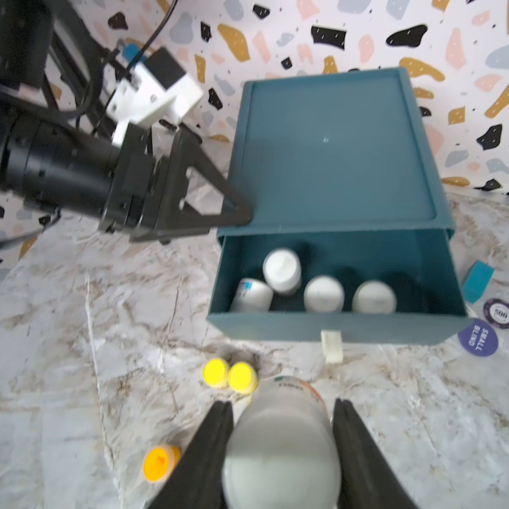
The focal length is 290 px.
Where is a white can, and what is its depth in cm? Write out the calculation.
Location: (282, 462)
Endpoints: (228, 442), (334, 442)
Size in pixels = 334 - 228 = 106 px
Real size ≈ 2.8 cm
Depth = focal length * real size / size in pixels = 290 * 2.8 / 106 = 7.7 cm
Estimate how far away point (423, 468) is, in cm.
32.5
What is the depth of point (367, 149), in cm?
26.4
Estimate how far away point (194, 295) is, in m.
0.463
